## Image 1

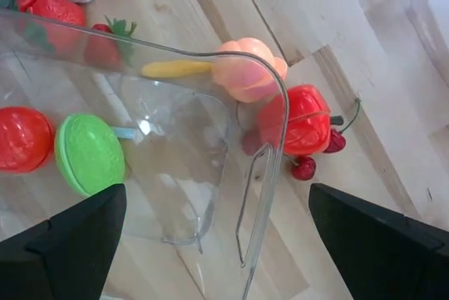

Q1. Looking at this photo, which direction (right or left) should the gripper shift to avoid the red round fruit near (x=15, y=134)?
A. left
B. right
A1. B

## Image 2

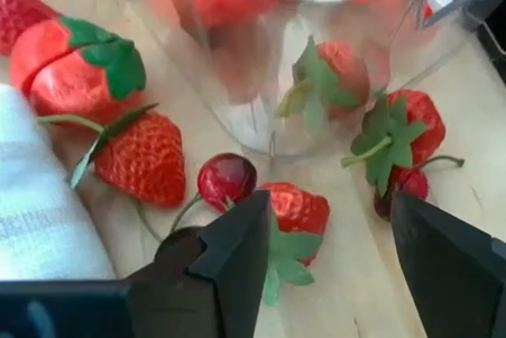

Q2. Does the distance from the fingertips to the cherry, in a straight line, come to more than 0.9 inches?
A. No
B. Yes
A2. B

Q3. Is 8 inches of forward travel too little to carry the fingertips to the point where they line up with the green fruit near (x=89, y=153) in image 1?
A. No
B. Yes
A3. A

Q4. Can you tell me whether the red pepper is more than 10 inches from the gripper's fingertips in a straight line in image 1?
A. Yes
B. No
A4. B

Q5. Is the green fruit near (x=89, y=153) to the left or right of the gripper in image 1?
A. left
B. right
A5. A

